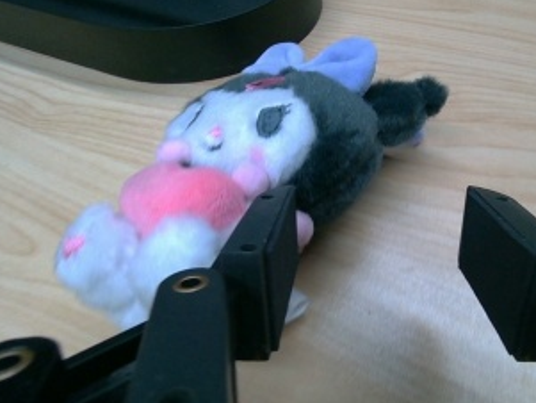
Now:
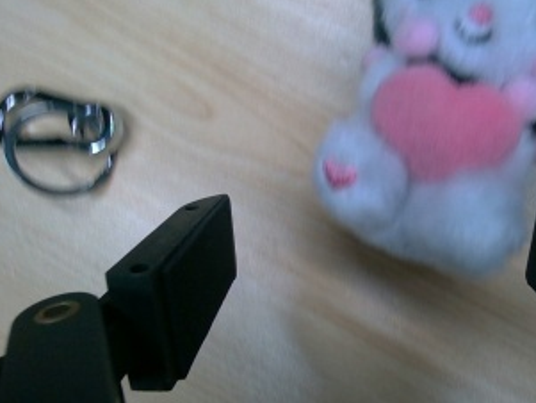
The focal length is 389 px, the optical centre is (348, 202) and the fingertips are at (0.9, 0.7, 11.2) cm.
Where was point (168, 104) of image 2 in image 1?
out of view
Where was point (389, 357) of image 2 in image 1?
out of view
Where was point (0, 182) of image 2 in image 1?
out of view
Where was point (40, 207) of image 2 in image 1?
out of view
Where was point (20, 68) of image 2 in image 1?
out of view
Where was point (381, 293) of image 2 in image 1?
out of view
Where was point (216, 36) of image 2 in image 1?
[62, 191]
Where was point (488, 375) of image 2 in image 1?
out of view
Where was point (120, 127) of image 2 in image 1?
out of view
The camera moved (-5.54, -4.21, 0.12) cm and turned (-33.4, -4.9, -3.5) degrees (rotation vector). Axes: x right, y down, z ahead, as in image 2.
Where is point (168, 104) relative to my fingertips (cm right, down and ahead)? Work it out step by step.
Match in image 1: out of view, so can't triangulate
Depth ~ 13.7 cm
Right of the camera = (x - centre x) * depth / focal length = (168 - 348) * 13.7 / 389 = -6.3 cm
Down from the camera = (y - centre y) * depth / focal length = (104 - 202) * 13.7 / 389 = -3.5 cm
From the fingertips = (right, down, depth) - fingertips = (-6.3, -3.5, 13.7) - (0.9, 0.7, 11.2) = (-7.2, -4.2, 2.5) cm
Between the fingers? no
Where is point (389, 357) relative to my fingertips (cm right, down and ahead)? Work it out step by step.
Match in image 1: out of view, so can't triangulate
Depth ~ 12.7 cm
Right of the camera = (x - centre x) * depth / focal length = (389 - 348) * 12.7 / 389 = 1.3 cm
Down from the camera = (y - centre y) * depth / focal length = (357 - 202) * 12.7 / 389 = 5.1 cm
From the fingertips = (right, down, depth) - fingertips = (1.3, 5.1, 12.7) - (0.9, 0.7, 11.2) = (0.4, 4.4, 1.5) cm
Between the fingers? no
